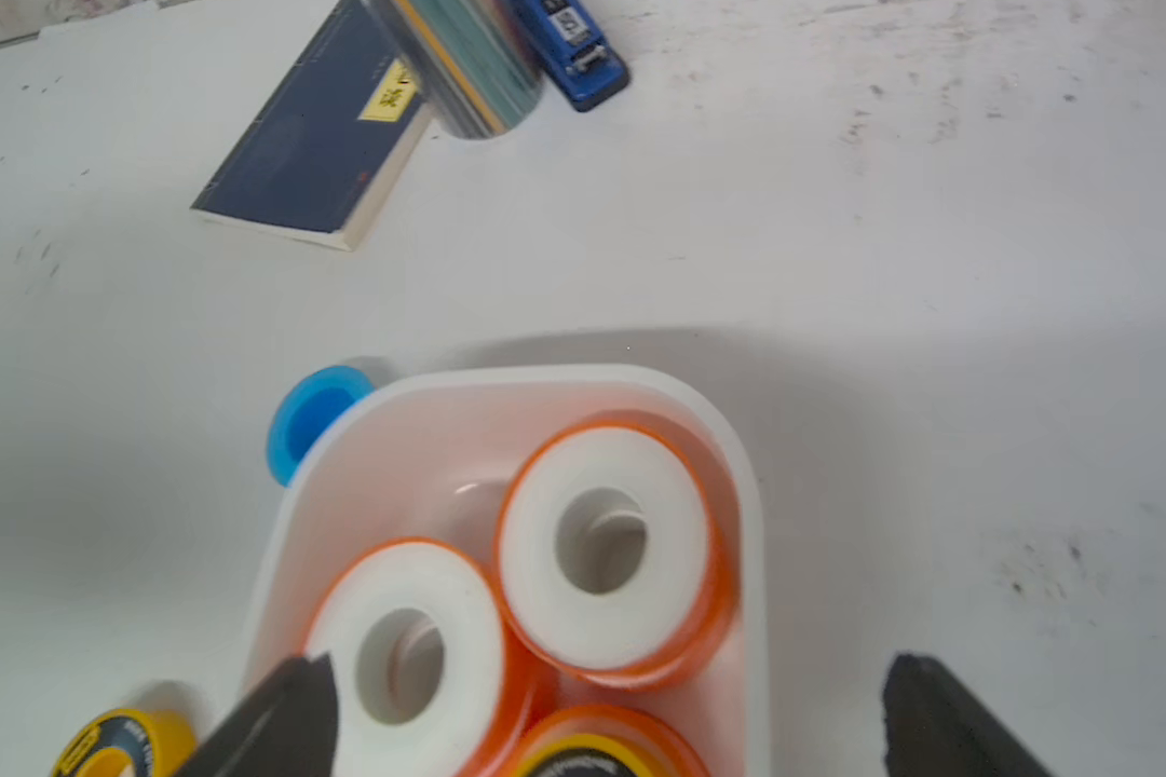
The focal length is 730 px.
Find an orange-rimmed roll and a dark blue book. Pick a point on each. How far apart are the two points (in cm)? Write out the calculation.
Orange-rimmed roll: at (604, 490), depth ≈ 23.5 cm
Dark blue book: at (316, 162), depth ≈ 43.5 cm
Difference across the image ≈ 21.3 cm
Depth difference = 43.5 − 23.5 = 20.0 cm
Distance = √(difference across the image² + depth difference²) = √(21.3² + 20.0²) = 29.2 cm
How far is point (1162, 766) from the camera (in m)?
0.204
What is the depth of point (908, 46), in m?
0.363
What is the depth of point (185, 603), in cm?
31.9
